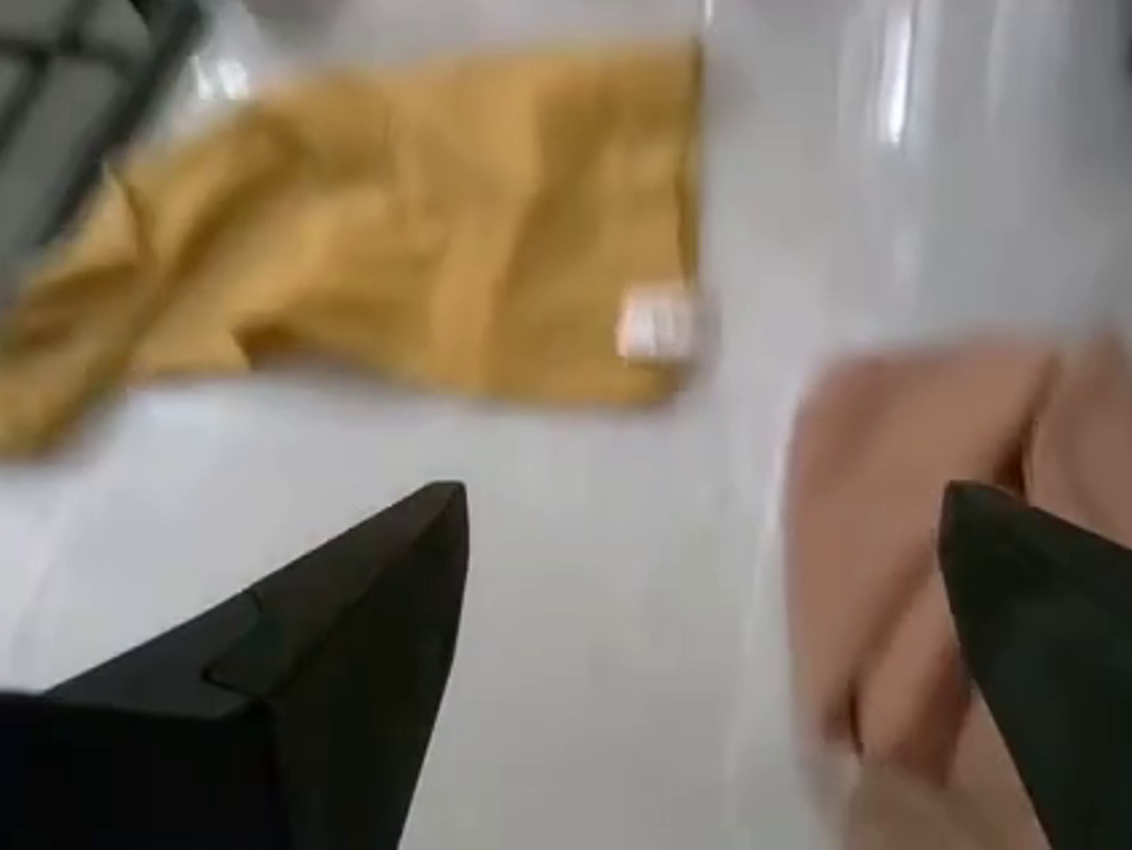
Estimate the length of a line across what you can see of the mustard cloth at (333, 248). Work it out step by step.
Real size ≈ 34.3 cm
Endpoints: (36, 272), (696, 219)
Apparent size = √((696 - 36)² + (272 - 219)²) = 662 px
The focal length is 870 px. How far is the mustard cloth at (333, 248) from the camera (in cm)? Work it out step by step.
Distance = focal length · real size / apparent size = 870 · 34.3 / 662 = 45.1 cm
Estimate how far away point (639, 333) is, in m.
0.420
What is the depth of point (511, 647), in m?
0.375
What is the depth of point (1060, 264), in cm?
41.2
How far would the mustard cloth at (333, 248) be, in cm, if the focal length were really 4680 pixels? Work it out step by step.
Distance = focal length · real size / apparent size = 4680 · 34.3 / 662 = 242.5 cm
